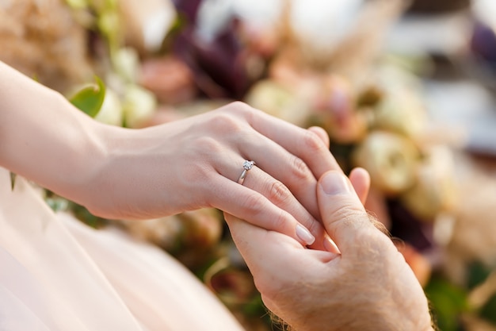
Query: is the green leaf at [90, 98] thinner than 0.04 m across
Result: yes
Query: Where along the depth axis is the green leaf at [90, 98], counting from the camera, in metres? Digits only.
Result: 0.654
